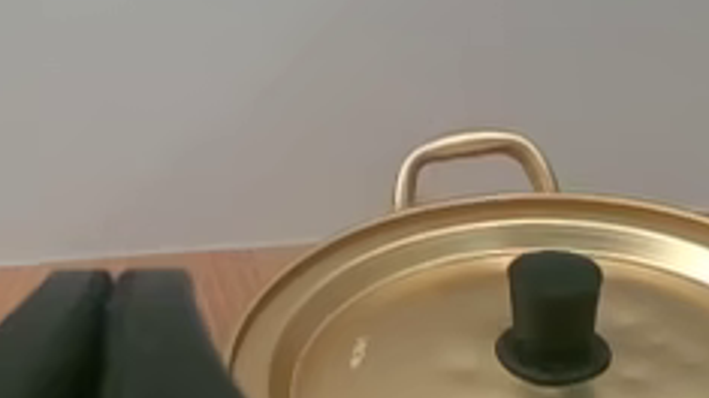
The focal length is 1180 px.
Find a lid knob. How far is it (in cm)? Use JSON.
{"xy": [550, 345], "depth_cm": 28.8}
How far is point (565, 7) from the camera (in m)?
0.479
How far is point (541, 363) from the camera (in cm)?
29.1
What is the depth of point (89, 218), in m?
0.516
